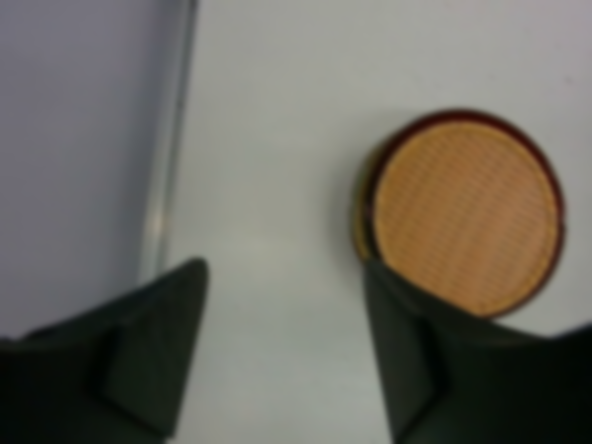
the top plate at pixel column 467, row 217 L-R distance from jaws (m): right 0.162
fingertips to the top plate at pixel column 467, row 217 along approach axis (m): 0.134
